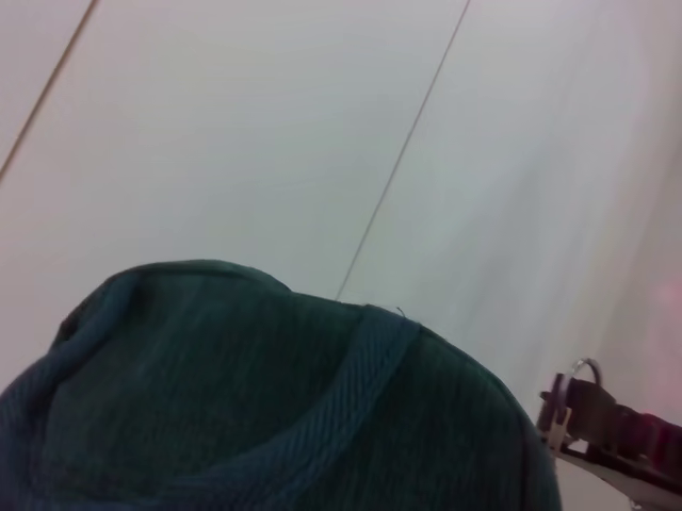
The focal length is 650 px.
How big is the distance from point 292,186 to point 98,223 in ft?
0.65

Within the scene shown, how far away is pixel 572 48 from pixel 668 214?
0.81 meters

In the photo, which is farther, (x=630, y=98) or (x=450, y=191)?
(x=630, y=98)

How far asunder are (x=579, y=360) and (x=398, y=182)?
94.9 cm

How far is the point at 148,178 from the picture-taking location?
1.579 feet

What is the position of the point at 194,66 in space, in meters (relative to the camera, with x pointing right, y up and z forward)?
(-0.104, 0.144, 0.487)

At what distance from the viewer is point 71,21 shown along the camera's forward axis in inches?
16.12

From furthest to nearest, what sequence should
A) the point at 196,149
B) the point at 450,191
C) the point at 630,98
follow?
1. the point at 630,98
2. the point at 450,191
3. the point at 196,149

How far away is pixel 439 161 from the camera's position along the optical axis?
0.80m

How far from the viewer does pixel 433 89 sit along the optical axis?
74.4cm

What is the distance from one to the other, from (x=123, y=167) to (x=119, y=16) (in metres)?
0.10

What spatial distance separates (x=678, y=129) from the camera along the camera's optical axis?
1625 millimetres

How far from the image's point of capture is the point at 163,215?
1.641 ft

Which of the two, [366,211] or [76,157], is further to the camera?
[366,211]

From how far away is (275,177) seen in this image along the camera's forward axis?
1.915 feet

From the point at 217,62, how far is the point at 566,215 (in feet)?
2.80

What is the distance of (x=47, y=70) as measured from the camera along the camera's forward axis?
1.329 feet

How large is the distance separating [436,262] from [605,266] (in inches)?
30.32

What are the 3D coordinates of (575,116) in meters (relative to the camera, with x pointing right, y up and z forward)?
(0.403, 0.238, 1.092)

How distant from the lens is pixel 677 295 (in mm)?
1585

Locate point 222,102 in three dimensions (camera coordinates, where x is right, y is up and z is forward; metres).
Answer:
(-0.089, 0.124, 0.516)

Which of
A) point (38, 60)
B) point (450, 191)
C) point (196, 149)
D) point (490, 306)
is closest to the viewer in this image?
point (38, 60)

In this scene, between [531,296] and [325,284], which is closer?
[325,284]
